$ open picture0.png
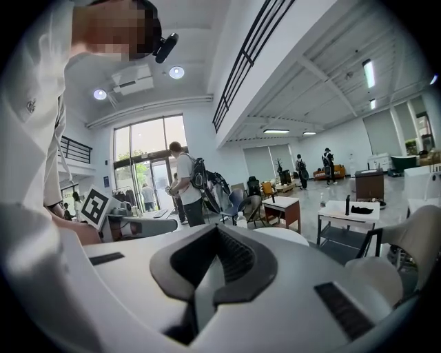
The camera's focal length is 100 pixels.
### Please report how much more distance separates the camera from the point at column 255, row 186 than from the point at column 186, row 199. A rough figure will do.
about 2.9 metres

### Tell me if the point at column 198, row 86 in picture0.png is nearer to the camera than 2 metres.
no

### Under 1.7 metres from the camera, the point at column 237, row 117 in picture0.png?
no

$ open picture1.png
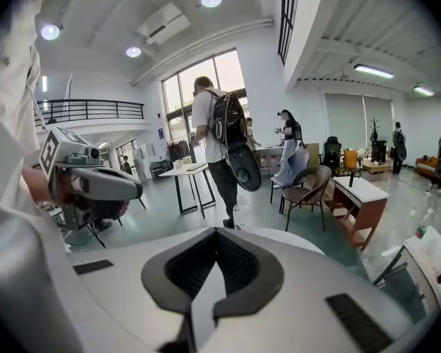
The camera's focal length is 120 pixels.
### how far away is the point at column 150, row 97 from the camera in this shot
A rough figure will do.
about 4.2 metres

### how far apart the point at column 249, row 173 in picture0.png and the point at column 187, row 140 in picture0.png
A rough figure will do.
about 3.1 metres

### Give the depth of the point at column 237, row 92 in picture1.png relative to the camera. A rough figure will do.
about 3.3 metres

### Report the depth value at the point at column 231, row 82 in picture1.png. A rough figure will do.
about 3.3 metres

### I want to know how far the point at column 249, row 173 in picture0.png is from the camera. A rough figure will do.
about 4.6 metres

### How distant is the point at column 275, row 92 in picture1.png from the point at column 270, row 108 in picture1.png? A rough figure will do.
about 0.5 metres

